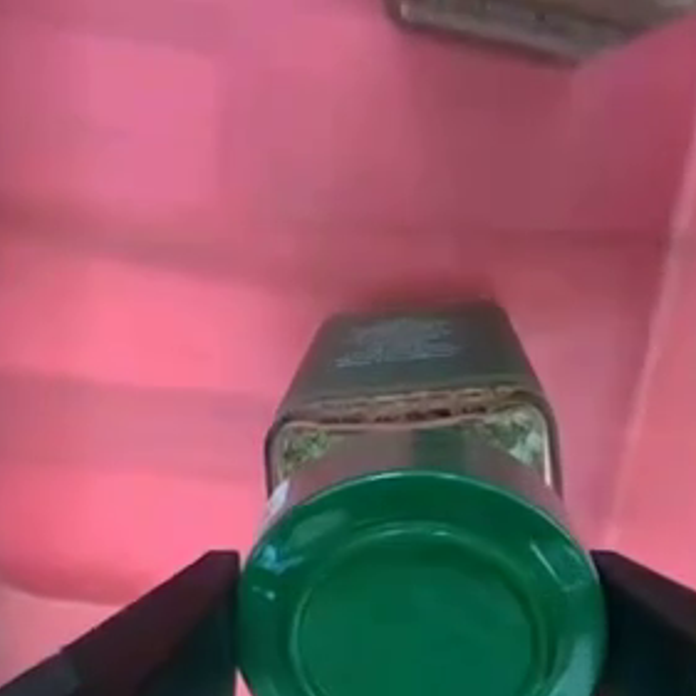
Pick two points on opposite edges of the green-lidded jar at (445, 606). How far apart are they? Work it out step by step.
Real size ~ 4.2 cm
Edge pixels: (239, 606), (603, 606)
Size in the image = 603 - 239 = 364 px
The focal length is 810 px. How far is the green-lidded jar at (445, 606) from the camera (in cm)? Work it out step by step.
Depth = focal length * real size / size in the image = 810 * 4.2 / 364 = 9.3 cm
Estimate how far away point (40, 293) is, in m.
0.193
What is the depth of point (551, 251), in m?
0.183
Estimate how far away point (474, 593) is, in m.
0.090
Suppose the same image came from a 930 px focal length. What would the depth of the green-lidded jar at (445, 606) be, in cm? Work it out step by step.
Depth = focal length * real size / size in the image = 930 * 4.2 / 364 = 10.7 cm
